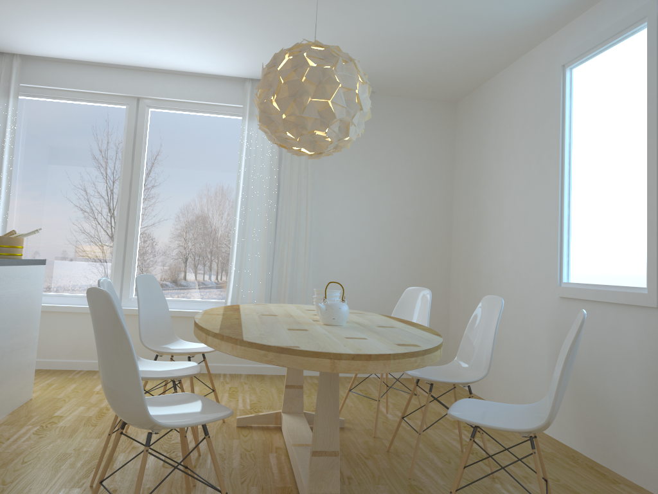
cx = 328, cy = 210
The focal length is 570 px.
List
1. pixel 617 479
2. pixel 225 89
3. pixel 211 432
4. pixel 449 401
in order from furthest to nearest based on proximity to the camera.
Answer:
pixel 225 89 → pixel 449 401 → pixel 211 432 → pixel 617 479

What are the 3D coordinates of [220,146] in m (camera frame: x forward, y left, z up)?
(5.38, 1.03, 0.61)

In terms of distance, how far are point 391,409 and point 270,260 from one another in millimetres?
1726

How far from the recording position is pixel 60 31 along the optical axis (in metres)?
4.41

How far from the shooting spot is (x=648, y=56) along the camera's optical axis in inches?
116

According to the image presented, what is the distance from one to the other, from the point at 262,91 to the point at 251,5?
3.63ft

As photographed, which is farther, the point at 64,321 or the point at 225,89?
the point at 225,89

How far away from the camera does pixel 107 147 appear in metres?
5.21

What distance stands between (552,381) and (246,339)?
1.28 meters

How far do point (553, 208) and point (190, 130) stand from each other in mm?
3281

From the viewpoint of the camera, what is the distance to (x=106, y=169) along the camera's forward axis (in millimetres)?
5190

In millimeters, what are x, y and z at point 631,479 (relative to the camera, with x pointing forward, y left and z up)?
(2915, -1553, -1375)

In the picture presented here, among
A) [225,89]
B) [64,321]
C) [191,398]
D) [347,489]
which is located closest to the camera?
[191,398]

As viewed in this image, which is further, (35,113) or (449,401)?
(35,113)

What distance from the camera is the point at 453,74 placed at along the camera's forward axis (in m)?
4.89

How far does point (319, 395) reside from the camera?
2.33 meters

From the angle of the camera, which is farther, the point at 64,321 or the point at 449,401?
the point at 64,321

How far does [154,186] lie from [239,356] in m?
3.48

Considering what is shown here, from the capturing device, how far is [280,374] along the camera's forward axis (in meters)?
5.19

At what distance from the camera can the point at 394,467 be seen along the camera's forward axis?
2925 mm

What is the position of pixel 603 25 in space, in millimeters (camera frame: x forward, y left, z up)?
(3414, -1649, 1113)

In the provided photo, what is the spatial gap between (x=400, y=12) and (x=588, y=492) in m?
2.96

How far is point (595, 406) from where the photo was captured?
324cm
